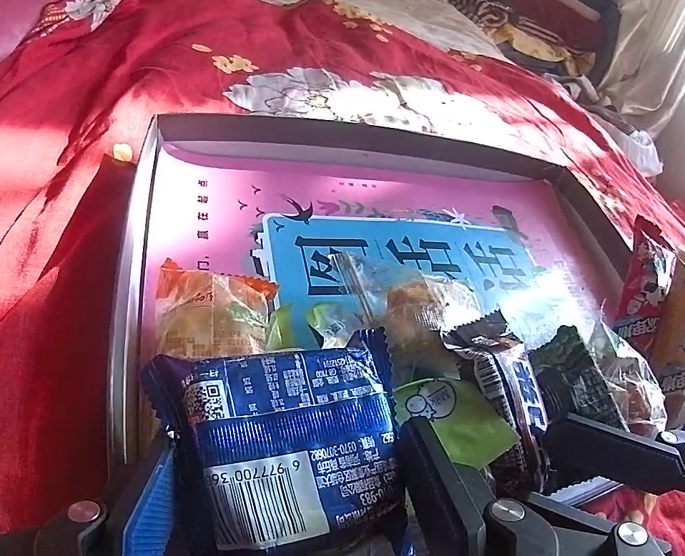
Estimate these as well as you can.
Q: Which of pixel (316, 283) and pixel (224, 282) is at the greater distance from the camera? Tell me briefly.
A: Pixel (316, 283) is the farther one.
Q: Where along the depth axis is pixel (90, 220), counting from the camera (m)? Tell me briefly.
A: I'd estimate 0.184 m.
Q: Is it pixel (580, 482) or pixel (102, 158) that's farther from the camera? Tell me briefly.
A: That would be pixel (102, 158).
Q: Tell me how far into the scene pixel (661, 377) sits, measured from the camera. Use m. Tell me briefly.
A: Estimated at 0.192 m.
Q: At what distance from the camera does pixel (500, 357) appear (m)? Tell me briefly.
A: Its depth is about 0.153 m.
Q: Q: distance between pixel (224, 282) and pixel (102, 158) (m)? Tell me briefly.
A: The distance is about 0.121 m.
Q: Give the 3D distance separating pixel (661, 377) and pixel (580, 482). Use m. Tell me briefly.
A: 0.093 m or so.
Q: I'd like to know the distance between pixel (90, 220) and pixel (316, 283). Use m. Tell me briefly.
A: 0.113 m or so.
